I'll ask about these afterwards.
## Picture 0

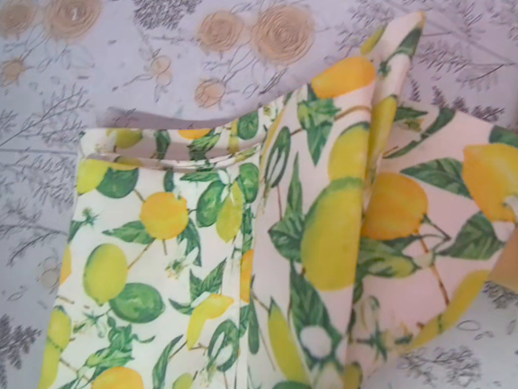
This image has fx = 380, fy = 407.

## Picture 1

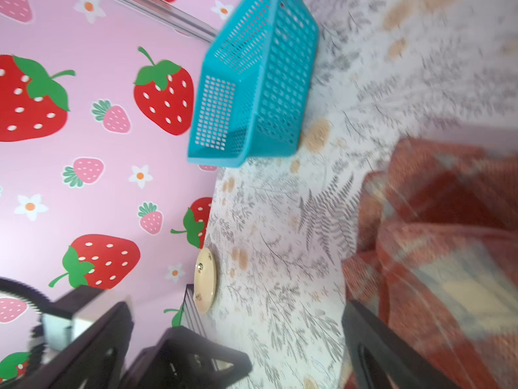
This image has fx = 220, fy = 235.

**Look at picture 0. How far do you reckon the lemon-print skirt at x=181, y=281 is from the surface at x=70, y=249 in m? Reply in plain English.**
Between the lemon-print skirt at x=181, y=281 and the surface at x=70, y=249, the distance is 0.059 metres.

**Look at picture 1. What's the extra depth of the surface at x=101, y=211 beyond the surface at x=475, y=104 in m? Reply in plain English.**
The difference in camera distance, the surface at x=101, y=211 minus the surface at x=475, y=104, is 0.379 metres.

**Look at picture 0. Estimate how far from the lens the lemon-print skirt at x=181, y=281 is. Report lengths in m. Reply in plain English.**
The image puts the lemon-print skirt at x=181, y=281 at a depth of 0.208 metres.

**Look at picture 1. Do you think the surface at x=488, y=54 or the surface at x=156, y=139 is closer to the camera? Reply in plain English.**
Between the surface at x=488, y=54 and the surface at x=156, y=139, the lens is nearest to the surface at x=488, y=54.

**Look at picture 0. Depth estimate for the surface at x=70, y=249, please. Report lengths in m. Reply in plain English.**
From the lens, the surface at x=70, y=249 is about 0.220 metres away.

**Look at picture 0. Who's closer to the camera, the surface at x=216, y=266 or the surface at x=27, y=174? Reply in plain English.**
The nearer to the camera, of the surface at x=216, y=266 and the surface at x=27, y=174, is the surface at x=216, y=266.

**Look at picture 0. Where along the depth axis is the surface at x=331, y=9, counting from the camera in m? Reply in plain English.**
Relative to the camera, the surface at x=331, y=9 sits at a depth of 0.234 metres.

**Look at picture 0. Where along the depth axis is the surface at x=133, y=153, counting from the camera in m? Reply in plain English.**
As far as I can tell, the surface at x=133, y=153 is 0.234 metres from the camera.

